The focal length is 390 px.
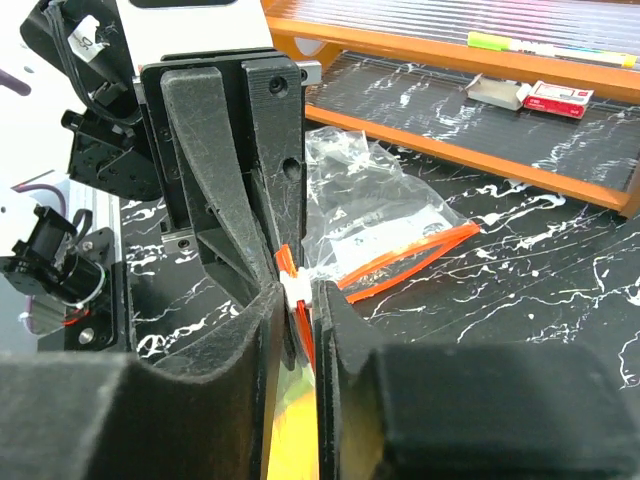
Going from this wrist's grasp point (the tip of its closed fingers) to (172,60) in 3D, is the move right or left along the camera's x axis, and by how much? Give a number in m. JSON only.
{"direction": "left", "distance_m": 0.051}

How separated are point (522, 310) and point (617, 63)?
232 millimetres

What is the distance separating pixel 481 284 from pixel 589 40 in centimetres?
24.5

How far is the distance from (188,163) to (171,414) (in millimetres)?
128

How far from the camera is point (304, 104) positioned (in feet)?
0.553

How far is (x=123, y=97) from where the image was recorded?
0.232 m

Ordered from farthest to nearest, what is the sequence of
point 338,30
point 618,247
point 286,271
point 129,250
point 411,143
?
point 129,250, point 411,143, point 338,30, point 618,247, point 286,271

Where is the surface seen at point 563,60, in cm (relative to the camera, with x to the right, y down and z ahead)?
(21.4, -16.1, 34.2)

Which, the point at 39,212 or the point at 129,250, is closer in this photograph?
the point at 39,212

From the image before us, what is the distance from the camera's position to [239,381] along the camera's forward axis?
6.6 centimetres

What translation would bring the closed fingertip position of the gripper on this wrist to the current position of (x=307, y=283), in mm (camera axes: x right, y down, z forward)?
(3, -1, 7)

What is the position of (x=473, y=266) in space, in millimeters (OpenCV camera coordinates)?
(167, 25, 428)

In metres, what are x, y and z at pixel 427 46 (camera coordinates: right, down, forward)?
(0.108, -0.199, 0.395)

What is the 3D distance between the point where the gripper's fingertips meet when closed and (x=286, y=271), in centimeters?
1.0

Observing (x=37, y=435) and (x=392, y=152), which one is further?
(x=392, y=152)

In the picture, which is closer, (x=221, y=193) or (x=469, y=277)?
(x=221, y=193)

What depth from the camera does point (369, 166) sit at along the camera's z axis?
0.503 metres

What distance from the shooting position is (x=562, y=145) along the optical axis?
48.1 cm

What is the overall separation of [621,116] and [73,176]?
23.54 inches

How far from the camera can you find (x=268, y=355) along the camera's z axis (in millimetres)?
106

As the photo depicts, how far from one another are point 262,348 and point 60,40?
0.643 ft

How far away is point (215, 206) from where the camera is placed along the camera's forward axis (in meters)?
0.156

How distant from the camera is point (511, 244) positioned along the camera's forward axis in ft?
1.415

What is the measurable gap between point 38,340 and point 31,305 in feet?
0.205

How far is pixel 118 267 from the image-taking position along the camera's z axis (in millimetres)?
548

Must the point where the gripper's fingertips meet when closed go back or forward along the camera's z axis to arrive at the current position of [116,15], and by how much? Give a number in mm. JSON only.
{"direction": "forward", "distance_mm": 40}

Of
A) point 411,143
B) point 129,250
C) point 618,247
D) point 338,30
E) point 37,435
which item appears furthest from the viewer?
point 129,250
